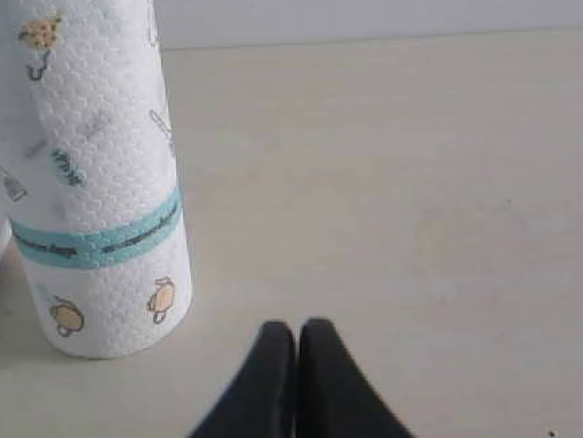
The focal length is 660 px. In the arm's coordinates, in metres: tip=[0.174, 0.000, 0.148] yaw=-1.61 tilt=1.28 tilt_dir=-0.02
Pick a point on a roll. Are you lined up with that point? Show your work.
Roll: at (75, 125)
Spot straight below the gripper: below the image
Error right in the image: about -0.092 m
Error up in the image: about 0.155 m
Image right, in the arm's axes = (cos(yaw), sin(yaw)) = (cos(-1.61), sin(-1.61)) = (-0.039, -0.999)
Image up, in the arm's axes = (-sin(yaw), cos(yaw)) = (0.999, -0.039)
Move = error right * image right + error up * image up = -0.092 * (-0.039, -0.999) + 0.155 * (0.999, -0.039) = (0.158, 0.086) m
Goal = tip + move = (0.174, 0.000) + (0.158, 0.086) = (0.332, 0.086) m
Distance to move = sqrt(0.158^2 + 0.086^2) = 0.180 m
Lined up (within 0.02 m)? 0.180 >= 0.02, so no
